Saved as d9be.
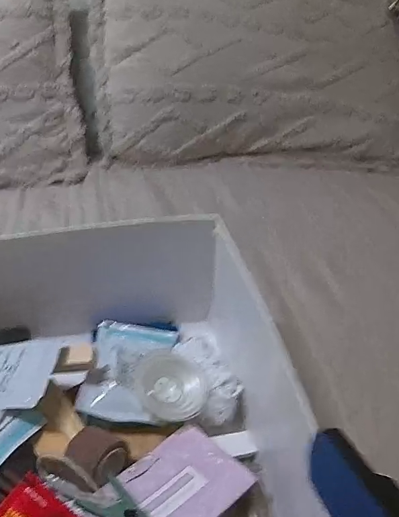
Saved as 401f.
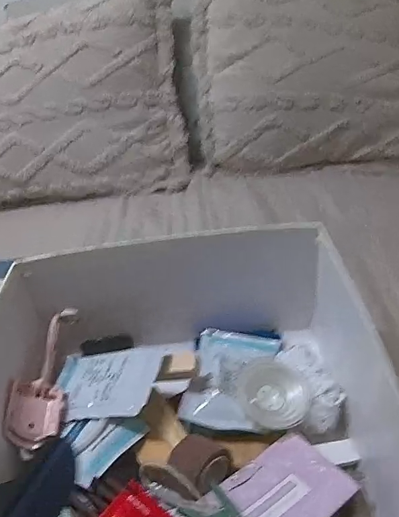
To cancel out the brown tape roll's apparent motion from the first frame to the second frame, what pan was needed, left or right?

right

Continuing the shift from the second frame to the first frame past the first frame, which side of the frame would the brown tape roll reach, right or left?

left

